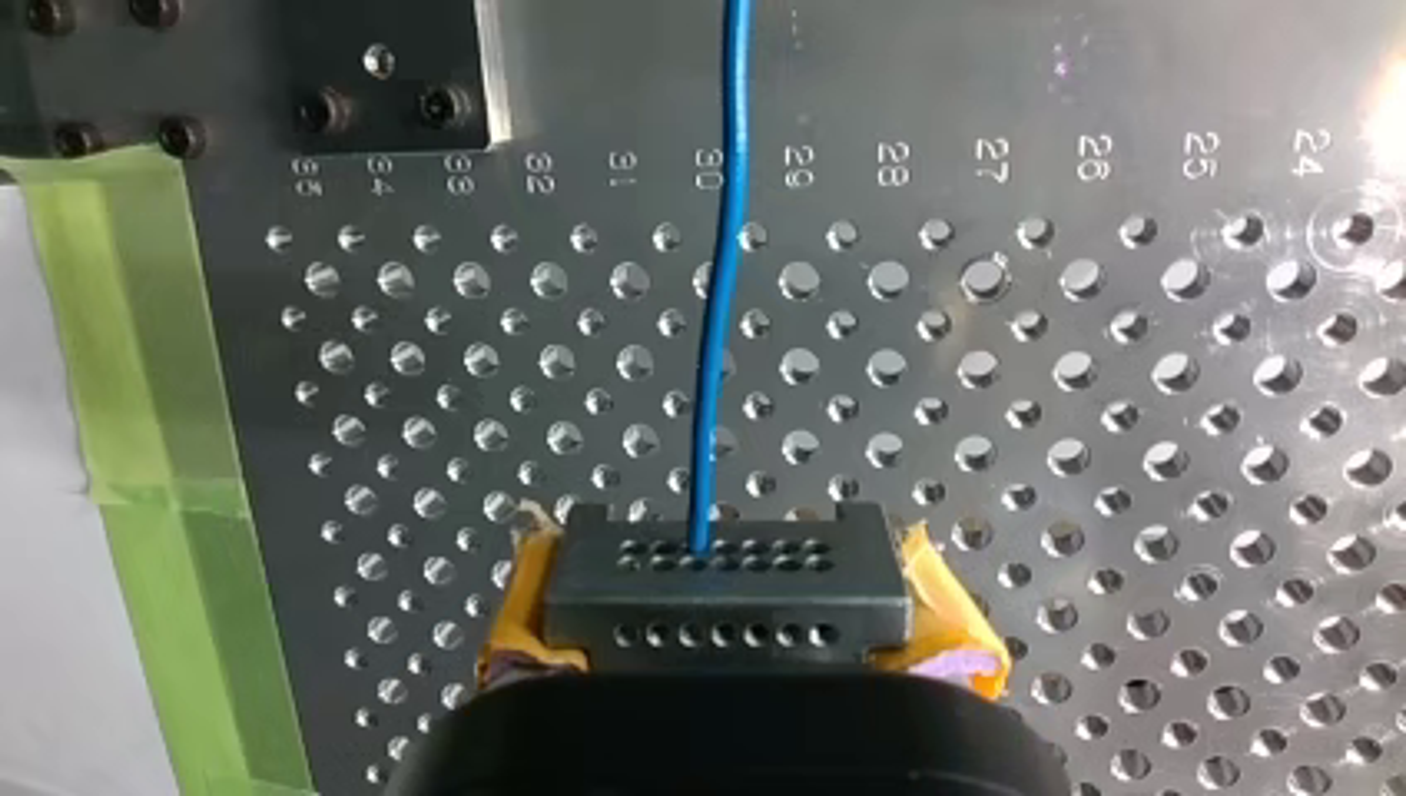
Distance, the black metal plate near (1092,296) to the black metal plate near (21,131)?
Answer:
26.6 centimetres
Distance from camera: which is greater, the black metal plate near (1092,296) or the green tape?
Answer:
the green tape
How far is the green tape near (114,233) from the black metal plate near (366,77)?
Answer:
8.9 centimetres
